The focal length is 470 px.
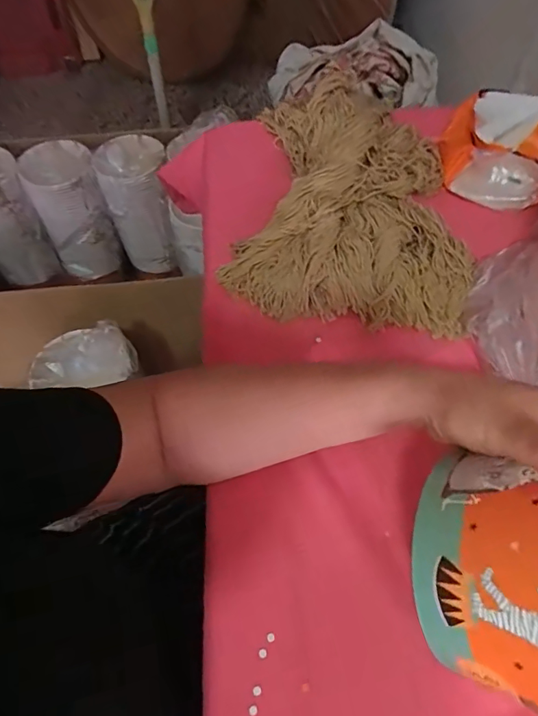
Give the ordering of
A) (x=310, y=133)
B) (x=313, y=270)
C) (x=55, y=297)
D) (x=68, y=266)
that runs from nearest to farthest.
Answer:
(x=313, y=270), (x=310, y=133), (x=55, y=297), (x=68, y=266)

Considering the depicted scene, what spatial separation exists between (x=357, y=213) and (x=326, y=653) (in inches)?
15.30

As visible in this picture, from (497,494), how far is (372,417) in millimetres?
91

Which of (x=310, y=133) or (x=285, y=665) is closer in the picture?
(x=285, y=665)

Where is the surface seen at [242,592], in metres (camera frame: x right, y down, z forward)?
(-0.019, 0.167, 0.332)

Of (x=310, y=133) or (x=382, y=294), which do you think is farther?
(x=310, y=133)

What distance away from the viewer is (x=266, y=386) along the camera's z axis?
31.7cm

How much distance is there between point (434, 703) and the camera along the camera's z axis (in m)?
0.298

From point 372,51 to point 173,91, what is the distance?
4.129 ft

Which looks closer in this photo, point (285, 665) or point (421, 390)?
point (421, 390)

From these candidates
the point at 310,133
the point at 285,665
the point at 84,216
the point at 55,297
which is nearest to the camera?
the point at 285,665

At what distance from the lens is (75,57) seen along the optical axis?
6.745 feet

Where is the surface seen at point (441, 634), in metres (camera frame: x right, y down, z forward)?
(0.088, 0.141, 0.237)

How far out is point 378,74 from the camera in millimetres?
1030

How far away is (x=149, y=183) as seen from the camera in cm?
103.3

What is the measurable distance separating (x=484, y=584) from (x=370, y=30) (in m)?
1.217

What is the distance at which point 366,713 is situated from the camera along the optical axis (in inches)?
11.66

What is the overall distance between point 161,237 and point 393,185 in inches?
32.42

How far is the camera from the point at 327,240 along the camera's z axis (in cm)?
43.9

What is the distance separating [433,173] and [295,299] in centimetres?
25.8

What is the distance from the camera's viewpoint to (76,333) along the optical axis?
83.1cm

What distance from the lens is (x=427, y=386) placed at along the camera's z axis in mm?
279

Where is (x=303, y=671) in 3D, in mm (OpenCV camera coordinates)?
(23, 208, 309)
